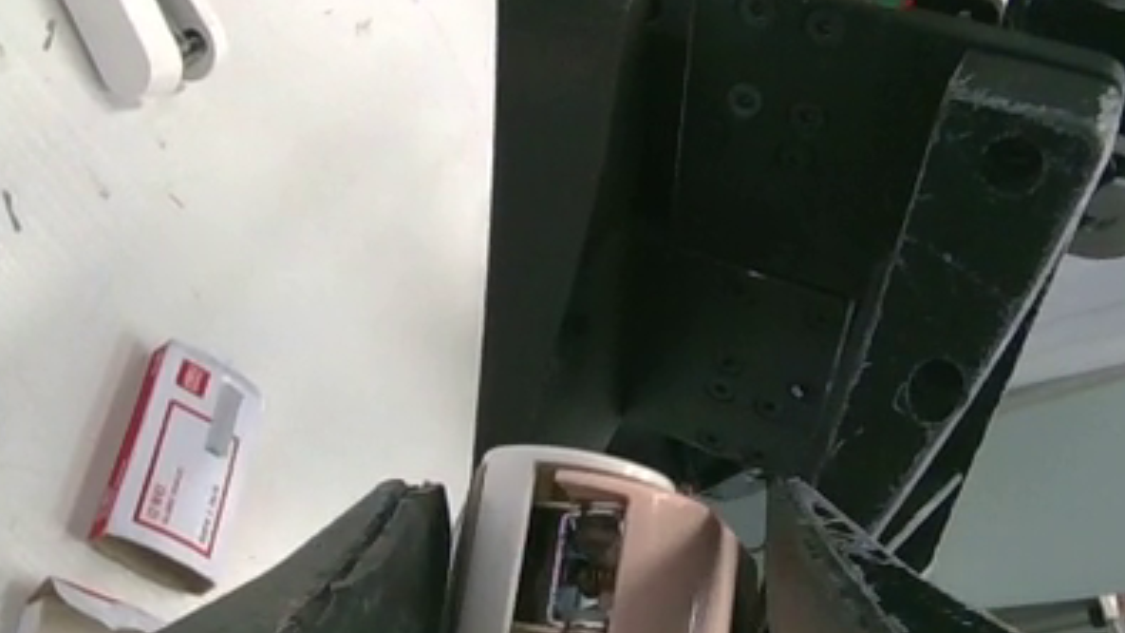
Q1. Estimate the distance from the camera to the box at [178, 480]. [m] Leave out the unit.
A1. 0.323

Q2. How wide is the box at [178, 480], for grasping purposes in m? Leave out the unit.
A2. 0.037

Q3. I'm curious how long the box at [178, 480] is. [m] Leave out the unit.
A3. 0.068

